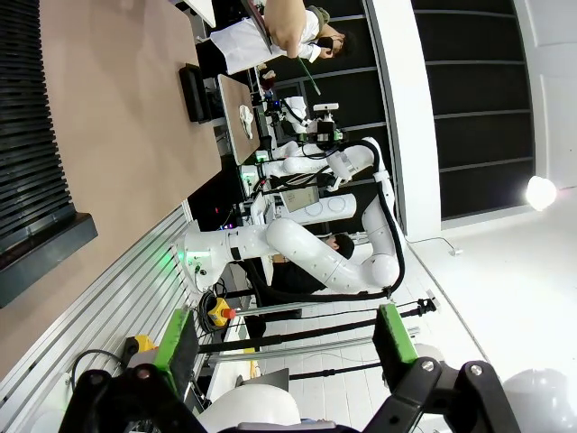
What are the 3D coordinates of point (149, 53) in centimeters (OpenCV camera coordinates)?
(-32.8, -39.6, 65.3)

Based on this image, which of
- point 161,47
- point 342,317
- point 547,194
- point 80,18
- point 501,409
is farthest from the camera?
point 342,317

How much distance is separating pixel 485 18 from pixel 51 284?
6060 millimetres

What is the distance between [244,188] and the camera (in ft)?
6.927

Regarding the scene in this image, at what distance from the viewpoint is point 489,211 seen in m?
5.080

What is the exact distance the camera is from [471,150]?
15.503ft

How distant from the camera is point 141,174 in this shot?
581mm

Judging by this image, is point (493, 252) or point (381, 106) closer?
point (493, 252)

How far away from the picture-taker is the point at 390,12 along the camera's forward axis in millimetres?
3827

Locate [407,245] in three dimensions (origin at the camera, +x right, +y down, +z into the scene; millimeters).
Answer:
(1898, 386, 4931)

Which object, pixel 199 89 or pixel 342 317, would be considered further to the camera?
pixel 342 317

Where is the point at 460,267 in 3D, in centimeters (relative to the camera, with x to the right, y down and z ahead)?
(235.9, 63.0, 402.3)

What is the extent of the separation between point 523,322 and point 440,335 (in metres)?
0.983

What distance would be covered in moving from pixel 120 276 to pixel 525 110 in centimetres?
622.7

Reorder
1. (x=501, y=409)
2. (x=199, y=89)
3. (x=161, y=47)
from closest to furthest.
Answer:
1. (x=501, y=409)
2. (x=161, y=47)
3. (x=199, y=89)

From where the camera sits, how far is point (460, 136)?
15.265ft

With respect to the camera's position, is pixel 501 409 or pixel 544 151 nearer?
pixel 501 409

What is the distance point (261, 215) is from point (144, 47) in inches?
71.09

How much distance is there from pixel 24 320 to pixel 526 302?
4.161m

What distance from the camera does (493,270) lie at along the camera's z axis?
12.259ft

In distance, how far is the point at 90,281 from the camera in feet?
1.254

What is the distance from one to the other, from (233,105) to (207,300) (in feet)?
5.043

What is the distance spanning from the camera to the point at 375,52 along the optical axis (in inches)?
170.45
